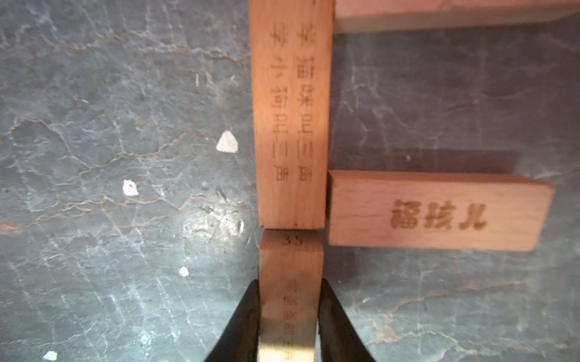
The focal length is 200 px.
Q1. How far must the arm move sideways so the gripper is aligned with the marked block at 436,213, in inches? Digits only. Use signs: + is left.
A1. -2.1

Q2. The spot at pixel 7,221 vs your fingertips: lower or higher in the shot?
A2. higher

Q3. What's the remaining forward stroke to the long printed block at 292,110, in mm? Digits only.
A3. 6

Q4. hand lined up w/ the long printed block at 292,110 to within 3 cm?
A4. no

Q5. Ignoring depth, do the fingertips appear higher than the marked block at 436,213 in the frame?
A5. no

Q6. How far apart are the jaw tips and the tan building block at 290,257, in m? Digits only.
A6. 0.028

